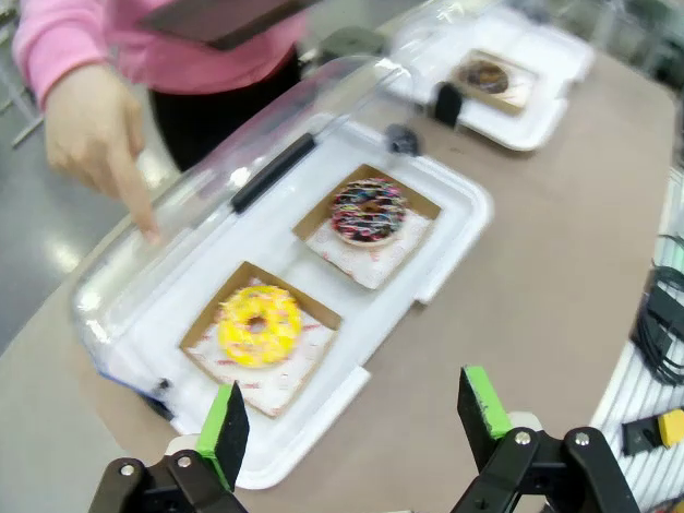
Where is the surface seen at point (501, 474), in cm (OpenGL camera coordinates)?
(3.7, -5.0, -7.7)

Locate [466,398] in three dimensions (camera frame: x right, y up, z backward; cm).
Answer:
(4.2, -4.8, -12.2)

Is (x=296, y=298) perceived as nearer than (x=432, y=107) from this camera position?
Yes

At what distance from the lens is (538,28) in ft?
2.379

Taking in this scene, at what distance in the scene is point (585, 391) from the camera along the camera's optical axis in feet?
1.271

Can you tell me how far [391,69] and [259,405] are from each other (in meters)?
0.383

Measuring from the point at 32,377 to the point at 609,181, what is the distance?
82.24 inches

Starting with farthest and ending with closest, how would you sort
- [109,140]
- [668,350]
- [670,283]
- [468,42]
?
[468,42]
[670,283]
[668,350]
[109,140]

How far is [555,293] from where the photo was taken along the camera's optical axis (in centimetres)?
44.9

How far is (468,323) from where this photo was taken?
0.439 m

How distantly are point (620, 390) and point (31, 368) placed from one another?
2.060 meters

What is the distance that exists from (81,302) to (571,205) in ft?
2.016

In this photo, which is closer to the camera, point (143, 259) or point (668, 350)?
point (143, 259)

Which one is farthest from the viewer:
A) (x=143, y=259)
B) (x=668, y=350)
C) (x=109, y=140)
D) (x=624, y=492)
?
(x=668, y=350)

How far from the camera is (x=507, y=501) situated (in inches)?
2.69

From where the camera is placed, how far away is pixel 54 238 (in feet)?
5.551

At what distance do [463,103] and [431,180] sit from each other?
0.147 metres

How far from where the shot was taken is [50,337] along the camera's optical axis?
140.7 centimetres

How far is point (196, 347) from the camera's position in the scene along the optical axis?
1.406 ft

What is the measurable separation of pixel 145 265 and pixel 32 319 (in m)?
1.770

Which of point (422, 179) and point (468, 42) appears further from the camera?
point (468, 42)

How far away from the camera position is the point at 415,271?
462mm

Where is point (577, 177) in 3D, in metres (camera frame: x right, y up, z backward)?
(0.371, 0.126, -0.536)
